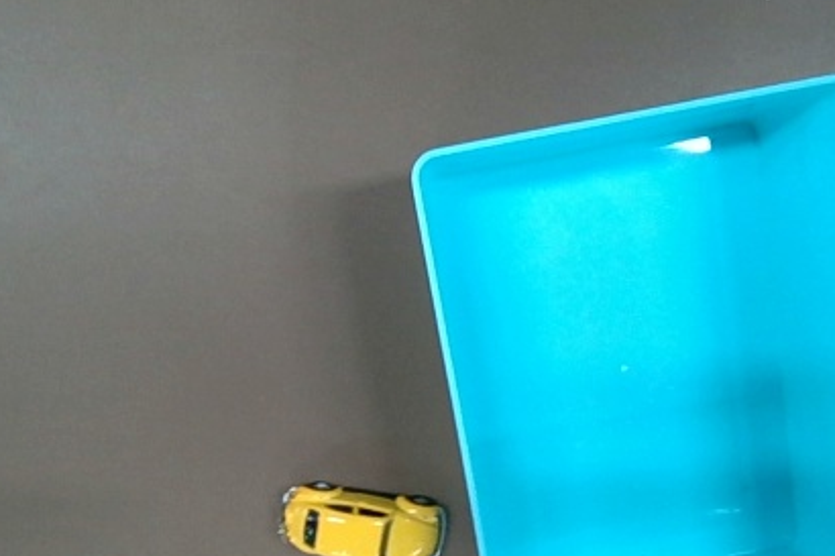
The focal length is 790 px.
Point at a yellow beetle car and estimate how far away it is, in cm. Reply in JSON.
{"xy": [359, 526], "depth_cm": 51.8}
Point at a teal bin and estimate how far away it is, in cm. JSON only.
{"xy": [652, 278], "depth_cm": 51.6}
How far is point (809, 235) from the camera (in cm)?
44.4
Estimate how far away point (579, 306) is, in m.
0.520
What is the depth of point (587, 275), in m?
0.516
